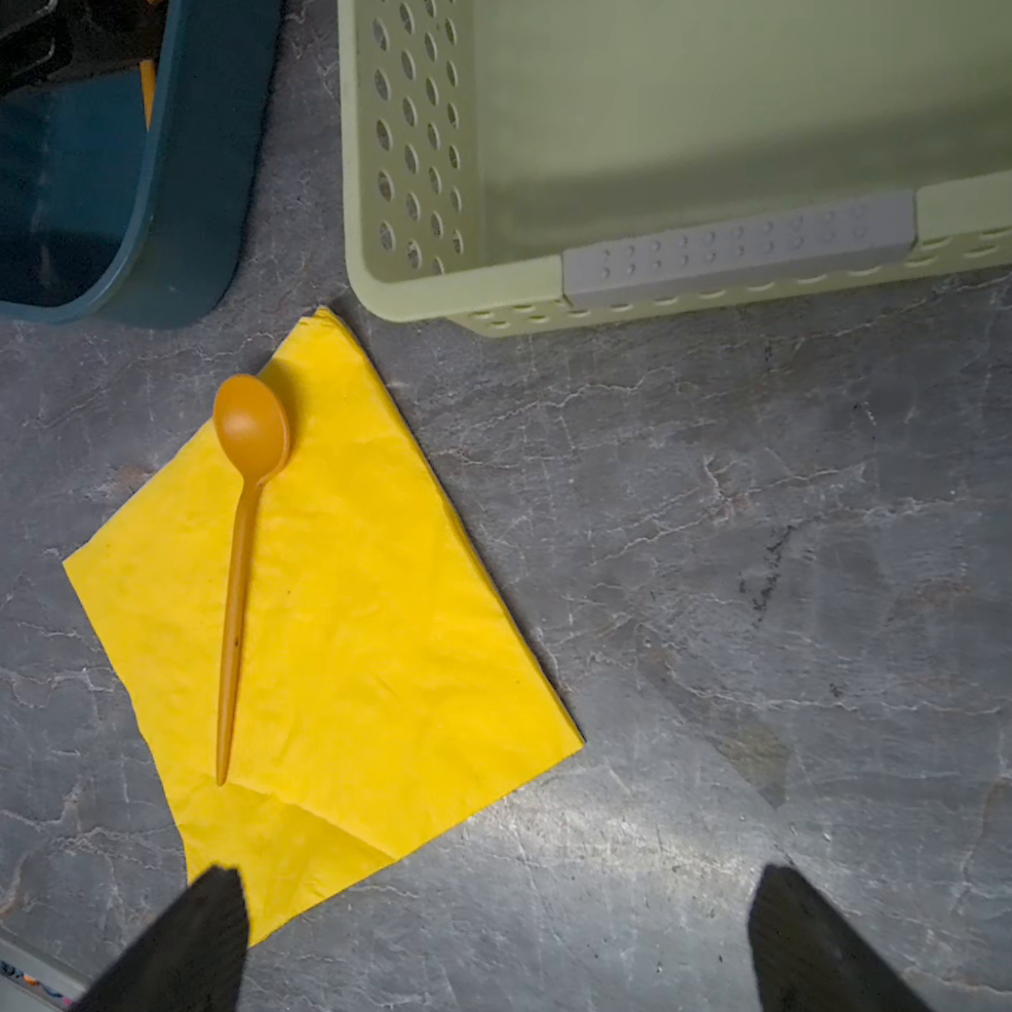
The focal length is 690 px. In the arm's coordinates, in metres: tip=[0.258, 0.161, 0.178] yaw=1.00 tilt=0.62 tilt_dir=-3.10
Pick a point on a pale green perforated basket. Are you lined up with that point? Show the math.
Pale green perforated basket: pixel (832, 100)
Spot straight below the gripper: (663, 676)
Gap right in the picture ≈ 0.057 m
Gap up in the picture ≈ 0.181 m
Picture right, in the arm's axes = (cos(yaw), sin(yaw)) = (cos(1.00), sin(1.00)) = (0.540, 0.841)
Picture up, in the arm's axes = (-sin(yaw), cos(yaw)) = (-0.841, 0.540)
Move = gap right × picture right + gap up × picture up = 0.057 × (0.540, 0.841) + 0.181 × (-0.841, 0.540) = (-0.121, 0.146) m
Goal = tip + move = (0.258, 0.161) + (-0.121, 0.146) = (0.137, 0.307) m
Distance to move = √((-0.121)² + 0.146²) = 0.190 m
Lined up (within 0.02 m)? 0.190 ≥ 0.02, so no
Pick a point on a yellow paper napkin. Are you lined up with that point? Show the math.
Yellow paper napkin: pixel (333, 602)
Spot straight below the gripper: (663, 676)
Gap right in the picture ≈ -0.139 m
Gap up in the picture ≈ 0.021 m
Picture right, in the arm's axes = (cos(yaw), sin(yaw)) = (cos(1.00), sin(1.00)) = (0.540, 0.841)
Picture up, in the arm's axes = (-sin(yaw), cos(yaw)) = (-0.841, 0.540)
Move = gap right × picture right + gap up × picture up = -0.139 × (0.540, 0.841) + 0.021 × (-0.841, 0.540) = (-0.093, -0.106) m
Goal = tip + move = (0.258, 0.161) + (-0.093, -0.106) = (0.165, 0.055) m
Distance to move = √((-0.093)² + (-0.106)²) = 0.141 m
Lined up (within 0.02 m)? 0.141 ≥ 0.02, so no
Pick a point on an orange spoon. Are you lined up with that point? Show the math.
Orange spoon: pixel (242, 558)
Spot straight below the gripper: (663, 676)
Gap right in the picture ≈ -0.187 m
Gap up in the picture ≈ 0.038 m
Picture right, in the arm's axes = (cos(yaw), sin(yaw)) = (cos(1.00), sin(1.00)) = (0.540, 0.841)
Picture up, in the arm's axes = (-sin(yaw), cos(yaw)) = (-0.841, 0.540)
Move = gap right × picture right + gap up × picture up = -0.187 × (0.540, 0.841) + 0.038 × (-0.841, 0.540) = (-0.133, -0.137) m
Goal = tip + move = (0.258, 0.161) + (-0.133, -0.137) = (0.125, 0.024) m
Distance to move = √((-0.133)² + (-0.137)²) = 0.191 m
Lined up (within 0.02 m)? 0.191 ≥ 0.02, so no
